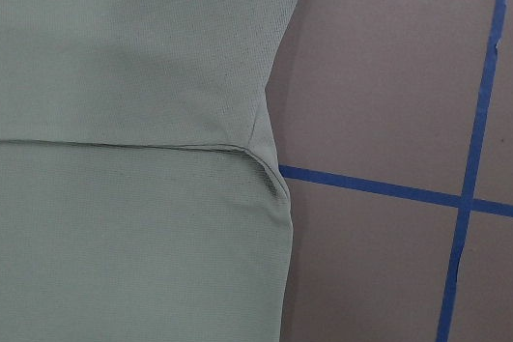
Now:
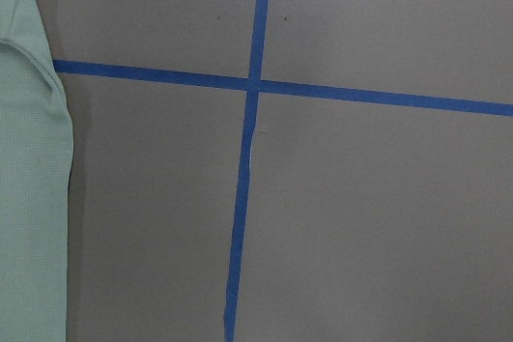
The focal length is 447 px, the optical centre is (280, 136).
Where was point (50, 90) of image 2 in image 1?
[276, 194]
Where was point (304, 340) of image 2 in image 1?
out of view
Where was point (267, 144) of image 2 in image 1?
[475, 262]
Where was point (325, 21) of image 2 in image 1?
out of view
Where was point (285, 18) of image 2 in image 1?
[502, 140]
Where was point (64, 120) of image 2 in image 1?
[285, 224]
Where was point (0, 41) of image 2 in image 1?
[237, 147]
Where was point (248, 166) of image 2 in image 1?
[455, 282]
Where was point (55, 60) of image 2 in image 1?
[280, 165]
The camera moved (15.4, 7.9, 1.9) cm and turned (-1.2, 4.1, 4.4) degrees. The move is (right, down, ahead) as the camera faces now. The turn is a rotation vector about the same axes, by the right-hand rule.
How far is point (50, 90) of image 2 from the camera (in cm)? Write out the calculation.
In image 1: (276, 194)
Lens distortion: small
Corrected for the turn = (276, 194) rotated by (1.2, -4.1, -4.4) degrees = (248, 186)
Parallax in x = 248 - 50 = 198 px
Pixels from centre = 248 - 280 = -32 px
Depth = (focal length * move right - pixels from centre * move ahead) / parallax = (447 * 15.4 - (-32) * 1.9) / 198 = (6883.8 - (-60.8)) / 198 = 6944.6 / 198 = 35.1 cm
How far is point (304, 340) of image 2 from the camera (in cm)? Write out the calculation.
In image 1: out of view, so can't triangulate
Depth by eye ~ 36.9 cm
